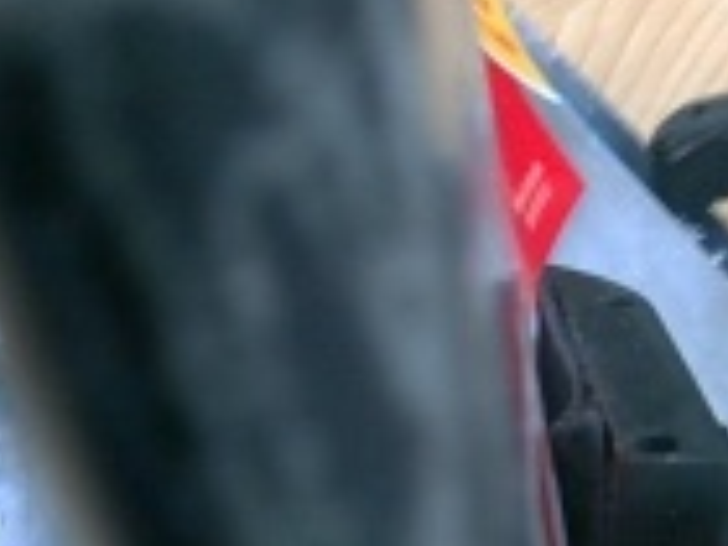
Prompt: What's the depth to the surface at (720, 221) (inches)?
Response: Depth: 9.9 inches.

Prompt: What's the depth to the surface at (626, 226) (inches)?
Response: Depth: 9.6 inches.

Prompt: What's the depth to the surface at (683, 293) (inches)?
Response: Depth: 9.4 inches.

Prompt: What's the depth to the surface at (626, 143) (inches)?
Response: Depth: 10.1 inches.

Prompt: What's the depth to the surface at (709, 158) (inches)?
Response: Depth: 9.0 inches.

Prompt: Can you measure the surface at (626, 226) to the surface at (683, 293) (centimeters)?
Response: Just about 1.9 centimeters.

